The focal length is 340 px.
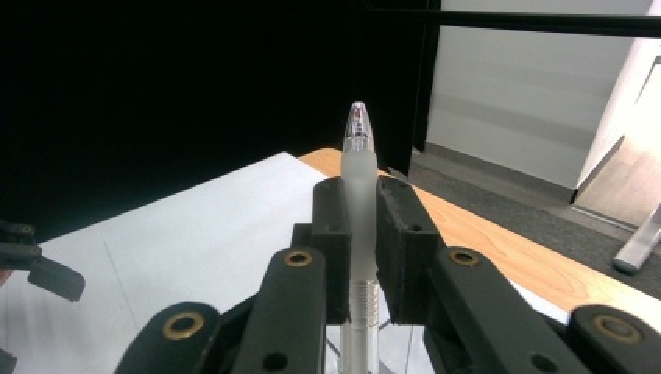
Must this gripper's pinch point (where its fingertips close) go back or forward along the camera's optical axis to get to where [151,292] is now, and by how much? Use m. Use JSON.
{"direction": "forward", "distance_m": 0.226}

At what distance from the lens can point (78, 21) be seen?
0.642 meters

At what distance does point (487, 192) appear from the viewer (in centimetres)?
158.2

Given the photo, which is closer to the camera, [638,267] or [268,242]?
[268,242]

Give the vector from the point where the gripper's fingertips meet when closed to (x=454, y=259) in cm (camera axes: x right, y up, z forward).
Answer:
(1.7, -0.7, -4.3)

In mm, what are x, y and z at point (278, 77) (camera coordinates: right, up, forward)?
(-153, 333, 1020)

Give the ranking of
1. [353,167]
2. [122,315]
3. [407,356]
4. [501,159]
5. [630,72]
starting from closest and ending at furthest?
[353,167]
[407,356]
[122,315]
[630,72]
[501,159]

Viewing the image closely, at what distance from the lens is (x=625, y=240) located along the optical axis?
1.265 m

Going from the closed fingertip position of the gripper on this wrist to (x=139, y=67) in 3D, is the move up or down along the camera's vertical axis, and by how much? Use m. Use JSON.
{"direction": "up", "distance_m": 0.274}

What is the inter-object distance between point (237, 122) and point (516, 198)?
1.268 meters

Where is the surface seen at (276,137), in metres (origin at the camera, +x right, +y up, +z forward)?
(-0.171, 0.162, 1.106)

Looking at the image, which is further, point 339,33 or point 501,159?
point 501,159

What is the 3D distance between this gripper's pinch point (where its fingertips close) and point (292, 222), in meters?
0.318

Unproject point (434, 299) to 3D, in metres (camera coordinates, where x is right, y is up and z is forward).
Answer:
(0.023, -0.024, 0.073)

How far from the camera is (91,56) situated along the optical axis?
26.69 inches

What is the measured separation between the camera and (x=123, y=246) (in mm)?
398

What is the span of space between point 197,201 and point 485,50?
1482mm

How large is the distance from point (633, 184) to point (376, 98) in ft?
4.266

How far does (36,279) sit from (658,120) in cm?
303.5

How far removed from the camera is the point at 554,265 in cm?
36.6

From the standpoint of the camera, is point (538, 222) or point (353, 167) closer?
point (353, 167)

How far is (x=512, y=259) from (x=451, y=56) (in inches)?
58.19

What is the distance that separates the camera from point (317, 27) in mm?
1056

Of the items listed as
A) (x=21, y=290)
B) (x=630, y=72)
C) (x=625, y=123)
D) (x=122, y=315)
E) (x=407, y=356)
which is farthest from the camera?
(x=625, y=123)

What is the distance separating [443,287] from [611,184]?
1.986 meters

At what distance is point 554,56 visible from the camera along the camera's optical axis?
130.8 cm

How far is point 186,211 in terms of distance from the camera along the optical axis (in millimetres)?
455
